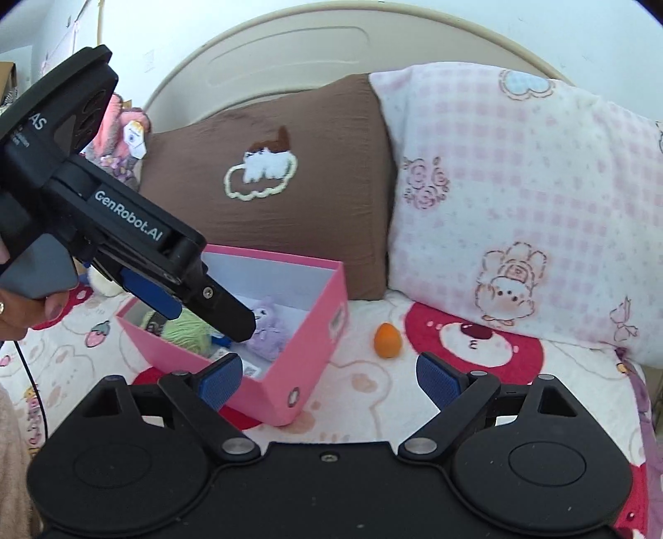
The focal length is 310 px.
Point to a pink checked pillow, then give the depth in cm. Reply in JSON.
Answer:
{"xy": [518, 207], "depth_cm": 34.3}

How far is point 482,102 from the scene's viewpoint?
30.7 centimetres

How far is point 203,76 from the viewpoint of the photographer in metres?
0.567

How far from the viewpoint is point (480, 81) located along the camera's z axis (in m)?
0.299

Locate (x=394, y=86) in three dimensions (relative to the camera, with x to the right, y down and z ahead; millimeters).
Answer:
(98, -295, 377)

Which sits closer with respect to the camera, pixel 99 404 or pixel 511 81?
pixel 99 404

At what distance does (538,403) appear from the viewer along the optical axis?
0.067 metres

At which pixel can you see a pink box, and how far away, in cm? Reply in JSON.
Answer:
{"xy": [315, 344], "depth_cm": 36.8}

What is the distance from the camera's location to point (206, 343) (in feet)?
1.308

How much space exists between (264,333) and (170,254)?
32.9cm

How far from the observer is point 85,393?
1.241 ft

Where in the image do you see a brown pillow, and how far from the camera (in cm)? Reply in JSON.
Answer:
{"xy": [269, 195], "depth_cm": 47.4}

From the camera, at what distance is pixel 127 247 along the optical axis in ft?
0.327

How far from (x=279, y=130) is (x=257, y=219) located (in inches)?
6.04

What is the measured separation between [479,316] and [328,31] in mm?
557

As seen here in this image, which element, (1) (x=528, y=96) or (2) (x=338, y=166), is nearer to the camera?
(1) (x=528, y=96)

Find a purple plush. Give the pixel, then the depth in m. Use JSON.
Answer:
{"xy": [269, 327], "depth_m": 0.440}

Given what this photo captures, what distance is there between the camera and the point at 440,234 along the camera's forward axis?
411 millimetres

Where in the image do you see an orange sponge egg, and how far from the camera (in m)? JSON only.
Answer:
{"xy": [387, 340], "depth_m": 0.406}

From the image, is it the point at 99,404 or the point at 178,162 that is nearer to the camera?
the point at 99,404

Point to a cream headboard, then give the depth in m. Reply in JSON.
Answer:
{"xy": [290, 54], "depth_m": 0.467}

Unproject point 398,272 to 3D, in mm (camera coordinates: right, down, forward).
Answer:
(110, -24, 480)

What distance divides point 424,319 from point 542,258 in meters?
0.202
